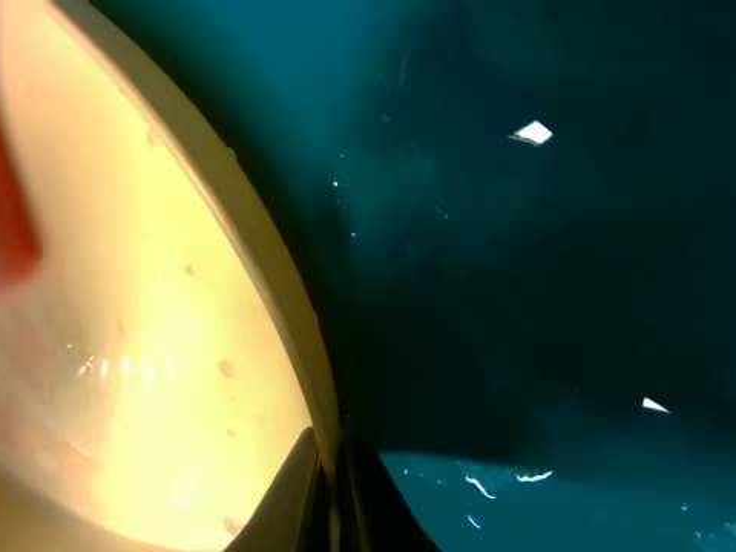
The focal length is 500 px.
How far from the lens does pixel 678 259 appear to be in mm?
71

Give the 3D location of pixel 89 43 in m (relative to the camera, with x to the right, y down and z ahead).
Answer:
(-0.050, -0.042, 0.085)

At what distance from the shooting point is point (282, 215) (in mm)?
93

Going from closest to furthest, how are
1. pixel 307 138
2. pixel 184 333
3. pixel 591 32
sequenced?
pixel 591 32 < pixel 307 138 < pixel 184 333

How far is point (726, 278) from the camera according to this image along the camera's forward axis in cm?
7.0

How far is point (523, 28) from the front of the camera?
67 mm

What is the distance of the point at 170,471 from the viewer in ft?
0.452

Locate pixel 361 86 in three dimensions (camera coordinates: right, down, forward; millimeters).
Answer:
(-1, -30, 78)

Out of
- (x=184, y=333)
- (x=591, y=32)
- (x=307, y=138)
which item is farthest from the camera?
(x=184, y=333)

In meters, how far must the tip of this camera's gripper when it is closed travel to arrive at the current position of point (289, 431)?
0.019

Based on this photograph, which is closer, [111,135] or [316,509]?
[316,509]

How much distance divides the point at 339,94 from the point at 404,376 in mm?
53

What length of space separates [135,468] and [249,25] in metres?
0.128

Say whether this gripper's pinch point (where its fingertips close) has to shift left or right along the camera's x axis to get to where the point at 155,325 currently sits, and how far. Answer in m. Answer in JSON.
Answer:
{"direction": "left", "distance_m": 0.043}

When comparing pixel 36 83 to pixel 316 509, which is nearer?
pixel 316 509

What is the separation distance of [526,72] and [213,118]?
0.054m

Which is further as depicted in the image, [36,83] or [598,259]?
[36,83]

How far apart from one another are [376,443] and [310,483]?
0.039m

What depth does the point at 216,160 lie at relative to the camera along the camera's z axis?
0.292 ft

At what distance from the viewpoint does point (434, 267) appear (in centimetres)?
8.6

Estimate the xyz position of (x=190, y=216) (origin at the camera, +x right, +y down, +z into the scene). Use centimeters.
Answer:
(-3.5, -1.2, 9.5)

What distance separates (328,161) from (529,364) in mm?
48

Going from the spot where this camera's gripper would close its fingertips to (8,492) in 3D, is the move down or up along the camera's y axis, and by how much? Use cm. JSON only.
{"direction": "down", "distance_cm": 4.2}

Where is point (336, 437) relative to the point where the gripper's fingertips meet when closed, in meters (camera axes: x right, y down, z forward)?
(0.001, -0.004, -0.002)

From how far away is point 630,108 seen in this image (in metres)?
0.066

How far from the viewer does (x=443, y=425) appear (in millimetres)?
98

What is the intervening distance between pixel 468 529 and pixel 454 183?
74 millimetres
